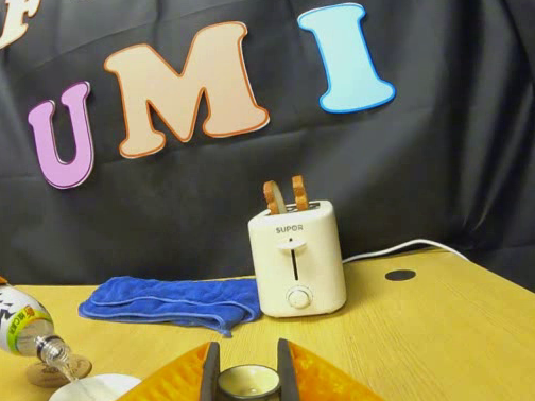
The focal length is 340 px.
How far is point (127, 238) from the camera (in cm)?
85.2
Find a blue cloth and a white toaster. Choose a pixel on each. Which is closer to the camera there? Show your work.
Blue cloth: pixel (168, 301), depth ≈ 53.0 cm
White toaster: pixel (296, 258), depth ≈ 45.5 cm
Compare the depths: 45.5 < 53.0
Closer to the camera: white toaster
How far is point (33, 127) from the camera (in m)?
0.900
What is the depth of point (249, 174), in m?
0.786
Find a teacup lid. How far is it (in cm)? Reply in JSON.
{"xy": [248, 383], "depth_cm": 11.4}
